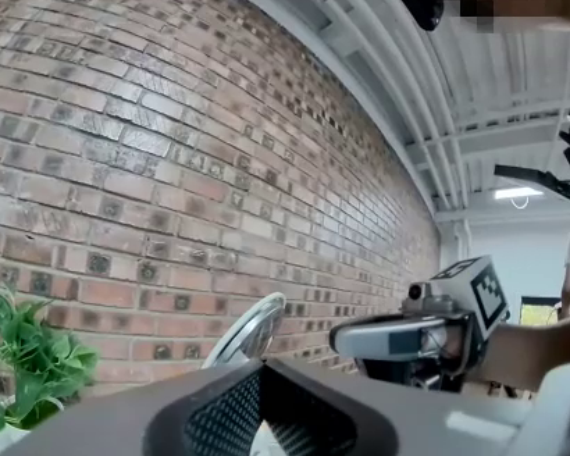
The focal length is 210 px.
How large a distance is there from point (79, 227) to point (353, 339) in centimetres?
50.9

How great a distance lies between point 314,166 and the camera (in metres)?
0.863

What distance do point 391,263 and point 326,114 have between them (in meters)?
1.024

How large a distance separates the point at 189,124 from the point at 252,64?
1.346 feet

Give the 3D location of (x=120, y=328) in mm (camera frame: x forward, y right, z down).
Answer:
(337, -352, 215)

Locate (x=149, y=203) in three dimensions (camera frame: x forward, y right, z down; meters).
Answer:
(0.420, -0.307, -0.062)

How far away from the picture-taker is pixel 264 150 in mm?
683

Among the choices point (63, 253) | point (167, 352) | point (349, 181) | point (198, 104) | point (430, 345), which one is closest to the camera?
point (430, 345)

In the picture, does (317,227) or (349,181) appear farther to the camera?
(349,181)

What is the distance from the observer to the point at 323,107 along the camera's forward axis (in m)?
0.985

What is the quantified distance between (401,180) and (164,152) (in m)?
1.841

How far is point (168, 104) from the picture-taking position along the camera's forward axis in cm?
47.0

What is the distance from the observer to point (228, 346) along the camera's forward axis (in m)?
0.144

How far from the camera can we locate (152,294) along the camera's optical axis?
1.308 ft

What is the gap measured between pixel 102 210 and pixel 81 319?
0.777 feet

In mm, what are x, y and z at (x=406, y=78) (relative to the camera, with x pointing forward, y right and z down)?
(1182, 820, -989)

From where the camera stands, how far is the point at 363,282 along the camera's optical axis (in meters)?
1.069

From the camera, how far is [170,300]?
425 millimetres

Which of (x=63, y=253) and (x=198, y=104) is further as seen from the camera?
(x=198, y=104)

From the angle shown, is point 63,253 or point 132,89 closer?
point 63,253

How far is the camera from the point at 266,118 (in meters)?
0.706

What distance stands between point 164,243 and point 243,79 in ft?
2.029

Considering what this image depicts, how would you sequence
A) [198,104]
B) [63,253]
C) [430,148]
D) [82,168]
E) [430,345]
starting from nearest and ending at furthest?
[430,345], [63,253], [82,168], [198,104], [430,148]
